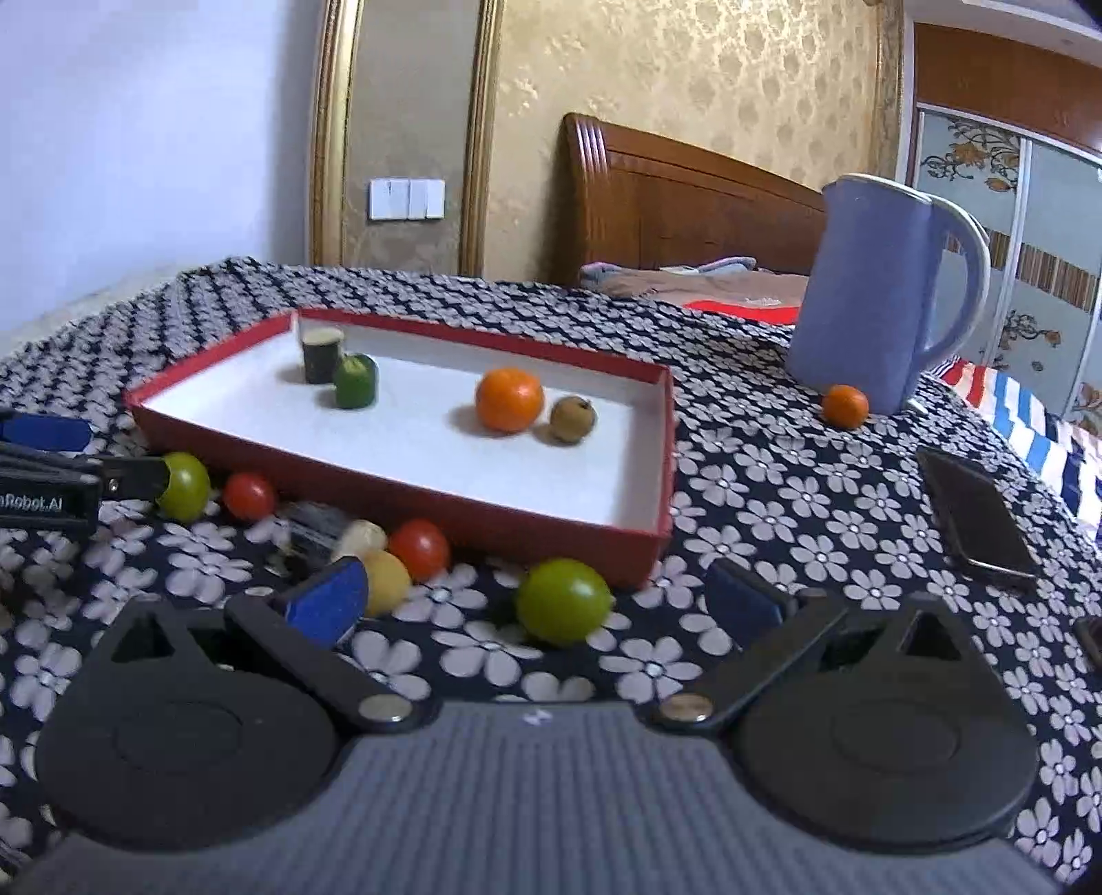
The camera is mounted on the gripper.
Teleop here, how wide is the small orange located at (510, 396) so I can set the jaws (millimetres)? Roughly is fine. Number only.
41
which one closer to camera, the small brownish fruit located at (572, 420) or the red tomato located at (422, 548)?
red tomato
Edge to edge, how wide is the small brownish fruit located at (572, 420) (millimetres)? Roughly is fine. Number only.
27
How far from the camera would you say the small orange located at (510, 396) is (millimetres)? Roughly is fine. Number only.
304
Depth reading at the red-rimmed white tray (millimetres)? Roughly is fine. Number only.
287
